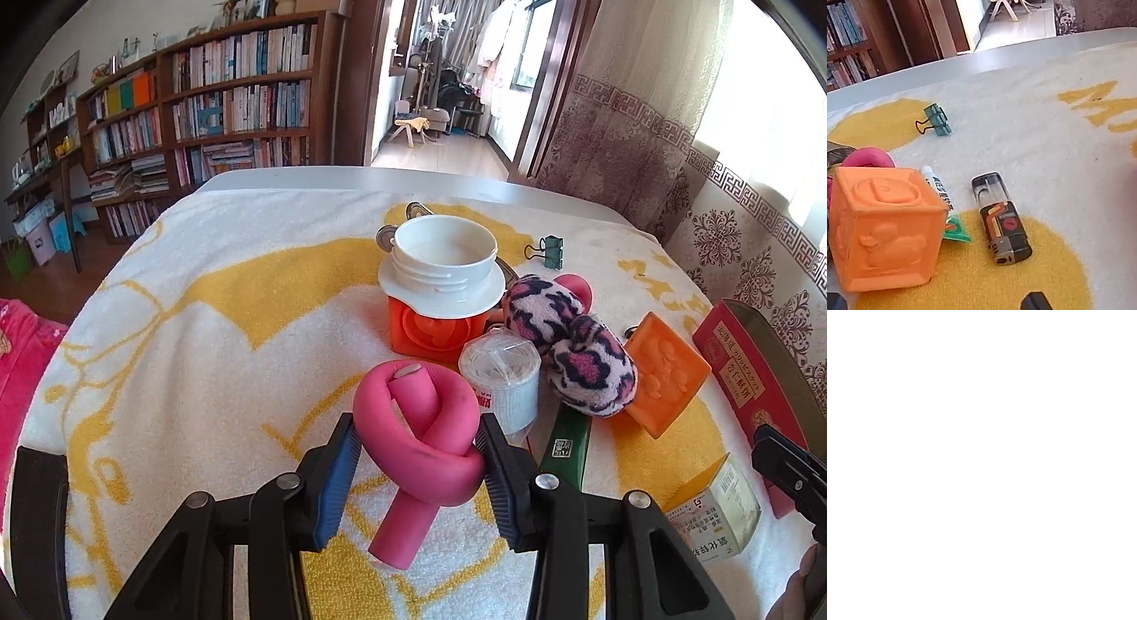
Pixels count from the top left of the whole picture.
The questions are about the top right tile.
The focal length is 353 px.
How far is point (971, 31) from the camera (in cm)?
263.6
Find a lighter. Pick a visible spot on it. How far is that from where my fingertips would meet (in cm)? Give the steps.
Where the fingertips would meet: at (935, 305), depth: about 12.9 cm
Lighter: at (1000, 228), depth: about 21.0 cm
Forward = object depth - fingertip depth = 21.0 - 12.9 = 8.1 cm
Right of the fingertips: about 4.0 cm
Down from the fingertips: about -2.4 cm
Total distance = sqrt(forward^2 + right^2 + down^2) = sqrt(8.1^2 + 4.0^2 + (-2.4)^2) = 9.3 cm
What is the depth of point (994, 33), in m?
2.88
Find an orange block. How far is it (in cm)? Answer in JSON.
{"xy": [885, 231], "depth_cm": 17.8}
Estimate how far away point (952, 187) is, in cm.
27.2
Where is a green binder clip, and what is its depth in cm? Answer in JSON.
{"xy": [937, 122], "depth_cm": 33.7}
